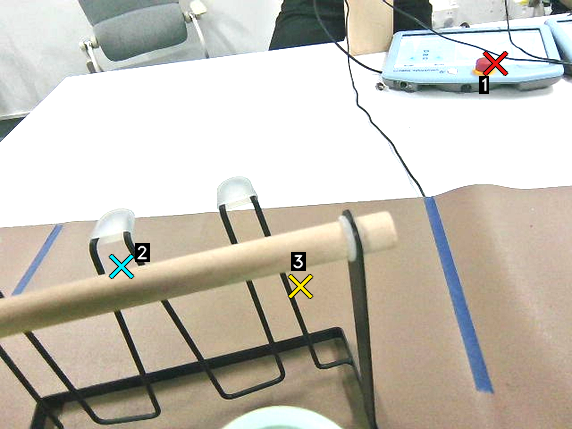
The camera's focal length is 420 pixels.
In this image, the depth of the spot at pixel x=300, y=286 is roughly 35.5 centimeters.
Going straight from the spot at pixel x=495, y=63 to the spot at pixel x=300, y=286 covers 62.7 centimeters.
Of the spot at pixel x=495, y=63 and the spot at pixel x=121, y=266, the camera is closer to the spot at pixel x=121, y=266.
